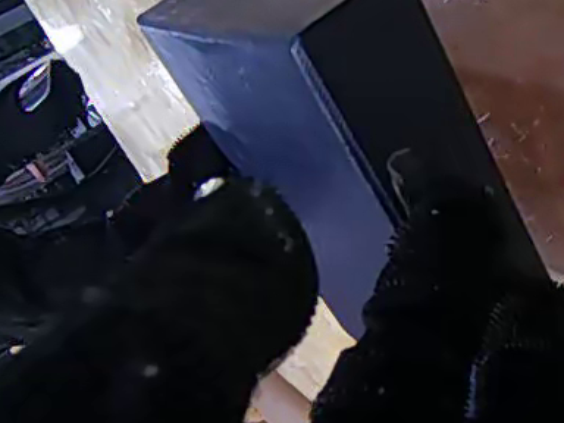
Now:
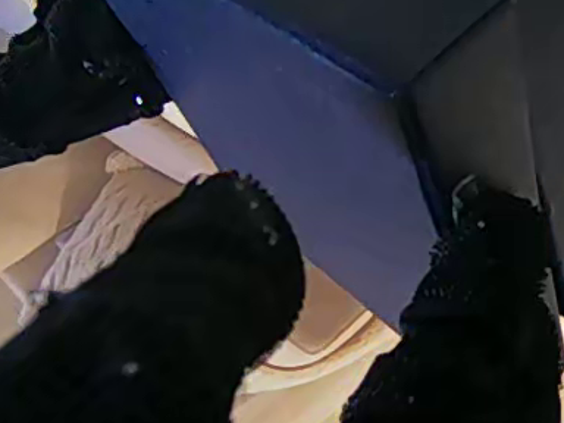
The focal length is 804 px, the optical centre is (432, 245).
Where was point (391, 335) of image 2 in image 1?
out of view
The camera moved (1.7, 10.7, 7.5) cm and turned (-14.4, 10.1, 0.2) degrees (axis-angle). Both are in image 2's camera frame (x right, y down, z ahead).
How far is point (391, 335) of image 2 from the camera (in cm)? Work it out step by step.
Match in image 1: out of view, so can't triangulate
Depth by eye ≈ 56.3 cm
